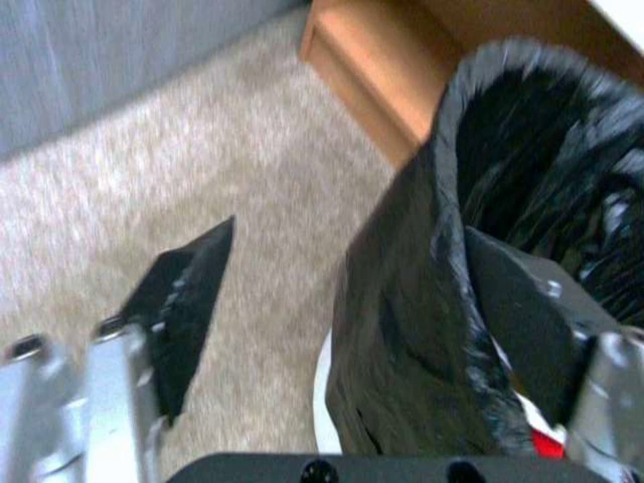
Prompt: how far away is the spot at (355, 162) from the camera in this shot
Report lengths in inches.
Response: 20.7 inches.

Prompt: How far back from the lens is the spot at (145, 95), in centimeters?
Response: 41.5 centimeters.

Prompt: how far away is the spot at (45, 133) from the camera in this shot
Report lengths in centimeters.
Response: 33.6 centimeters.

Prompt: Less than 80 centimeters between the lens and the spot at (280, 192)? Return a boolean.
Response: True

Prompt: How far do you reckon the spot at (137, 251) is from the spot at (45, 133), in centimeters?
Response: 12.9 centimeters.

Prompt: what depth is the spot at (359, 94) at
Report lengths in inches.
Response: 21.2 inches.

